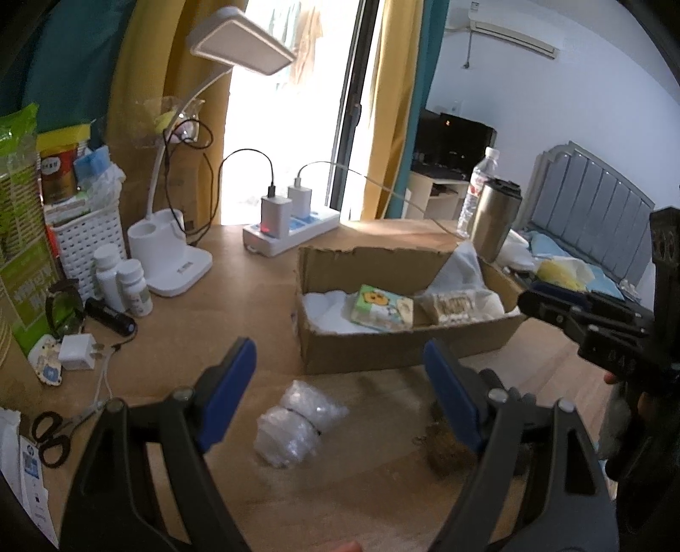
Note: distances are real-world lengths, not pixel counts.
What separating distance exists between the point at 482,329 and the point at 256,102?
5.362 feet

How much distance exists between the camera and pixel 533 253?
51.57 inches

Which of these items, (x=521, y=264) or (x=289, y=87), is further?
(x=289, y=87)

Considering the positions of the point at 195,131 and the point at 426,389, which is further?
the point at 195,131

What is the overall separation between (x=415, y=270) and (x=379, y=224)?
0.255 meters

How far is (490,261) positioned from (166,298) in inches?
22.59

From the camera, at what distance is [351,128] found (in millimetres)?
1157

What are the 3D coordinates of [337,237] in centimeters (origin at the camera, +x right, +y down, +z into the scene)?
(-0.5, -7.2, 47.9)

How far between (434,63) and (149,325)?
76.84 inches

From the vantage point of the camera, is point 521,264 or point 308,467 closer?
point 308,467

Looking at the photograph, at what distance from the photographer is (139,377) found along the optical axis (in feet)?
0.580

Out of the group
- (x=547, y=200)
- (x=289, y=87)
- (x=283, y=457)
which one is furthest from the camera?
(x=547, y=200)

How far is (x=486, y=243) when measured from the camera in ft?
1.514

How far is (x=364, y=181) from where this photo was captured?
1050 mm

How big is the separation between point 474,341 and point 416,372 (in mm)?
70

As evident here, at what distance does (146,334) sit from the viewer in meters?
0.220

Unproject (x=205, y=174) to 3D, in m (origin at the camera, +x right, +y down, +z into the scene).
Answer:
(-0.269, -0.202, 0.444)

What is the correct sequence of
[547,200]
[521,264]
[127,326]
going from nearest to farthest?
[127,326], [521,264], [547,200]

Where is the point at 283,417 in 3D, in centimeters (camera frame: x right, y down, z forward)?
(-3.8, 9.6, 15.6)

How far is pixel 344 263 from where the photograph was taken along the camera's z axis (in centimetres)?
30.2

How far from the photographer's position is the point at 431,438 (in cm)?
18.3

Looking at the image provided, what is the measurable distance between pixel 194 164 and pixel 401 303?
36.6 centimetres

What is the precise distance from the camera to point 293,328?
27.3 cm
